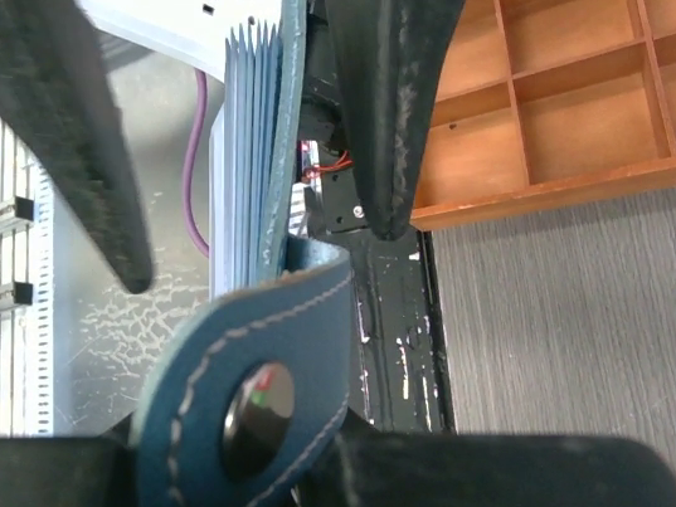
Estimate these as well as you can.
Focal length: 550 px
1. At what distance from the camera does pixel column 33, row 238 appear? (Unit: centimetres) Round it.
Looks like 67 centimetres.
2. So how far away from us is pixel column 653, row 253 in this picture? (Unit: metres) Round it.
It's 0.41 metres away.
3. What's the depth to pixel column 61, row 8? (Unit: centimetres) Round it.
Close to 7 centimetres.
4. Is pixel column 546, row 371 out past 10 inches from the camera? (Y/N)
Y.
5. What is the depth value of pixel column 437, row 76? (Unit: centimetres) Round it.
Looks like 9 centimetres.
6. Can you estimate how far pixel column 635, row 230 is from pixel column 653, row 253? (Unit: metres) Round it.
About 0.02 metres.
